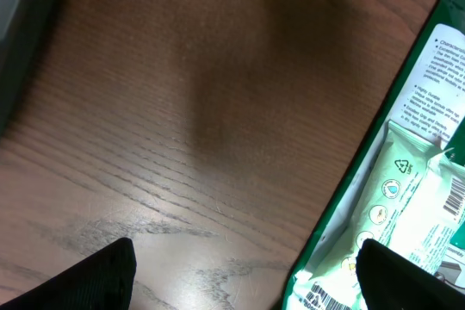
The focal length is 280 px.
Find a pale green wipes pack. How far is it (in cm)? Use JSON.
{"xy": [423, 192], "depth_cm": 18.4}
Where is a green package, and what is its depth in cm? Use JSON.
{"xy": [451, 99], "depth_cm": 19.5}
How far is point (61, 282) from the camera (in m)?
0.06
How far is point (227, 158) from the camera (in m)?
0.20
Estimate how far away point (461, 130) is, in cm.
19.9
